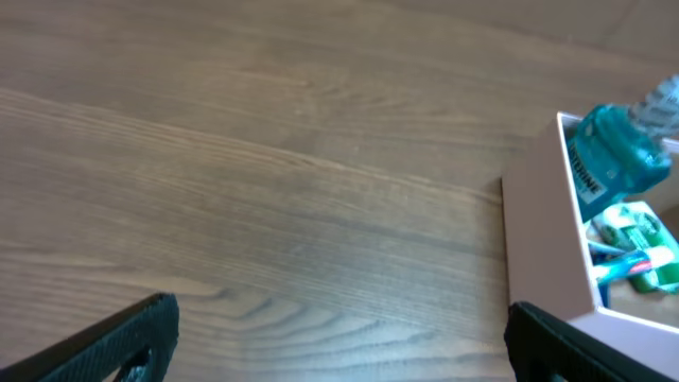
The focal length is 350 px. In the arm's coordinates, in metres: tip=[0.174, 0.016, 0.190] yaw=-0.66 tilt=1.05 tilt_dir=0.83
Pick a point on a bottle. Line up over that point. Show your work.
Bottle: at (621, 160)
Where the gripper would land: (301, 380)
Error right in the picture: about 0.232 m
Error up in the picture: about 0.145 m
Picture right, in the arm's axes = (cos(yaw), sin(yaw)) = (cos(-0.66), sin(-0.66)) = (0.790, -0.613)
Picture up, in the arm's axes = (-sin(yaw), cos(yaw)) = (0.613, 0.790)
Move = error right * picture right + error up * picture up = 0.232 * (0.790, -0.613) + 0.145 * (0.613, 0.790) = (0.272, -0.028) m
Target = tip + move = (0.174, 0.016) + (0.272, -0.028) = (0.446, -0.012) m
Length of the move = sqrt(0.272^2 + (-0.028)^2) = 0.273 m
Lined up before moving (within 0.02 m)? 0.273 >= 0.02, so no
